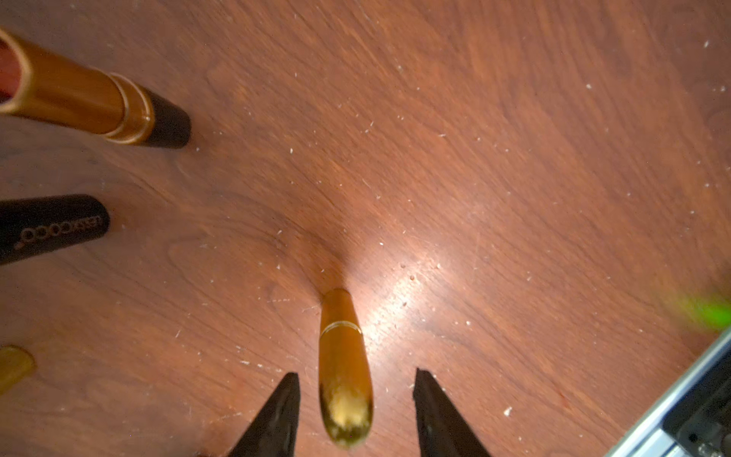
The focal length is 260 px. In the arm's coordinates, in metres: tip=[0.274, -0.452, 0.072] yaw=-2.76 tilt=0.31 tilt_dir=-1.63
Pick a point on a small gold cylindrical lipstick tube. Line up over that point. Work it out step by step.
Small gold cylindrical lipstick tube: pixel (346, 387)
Spot straight below the gripper: (360, 380)
Error right in the picture ≈ -0.006 m
Error up in the picture ≈ 0.008 m (measured parallel to the ground, though from here the point appears below the landing spot)
Picture right, in the arm's axes = (cos(yaw), sin(yaw)) = (cos(-2.76), sin(-2.76)) = (-0.928, -0.372)
Picture up, in the arm's axes = (-sin(yaw), cos(yaw)) = (0.372, -0.928)
Move = error right × picture right + error up × picture up = -0.006 × (-0.928, -0.372) + 0.008 × (0.372, -0.928) = (0.009, -0.005) m
Goal = tip + move = (0.274, -0.452) + (0.009, -0.005) = (0.283, -0.457) m
Length of the move = √(0.009² + (-0.005)²) = 0.010 m
Already lined up (within 0.02 m)? 0.010 < 0.02, so yes
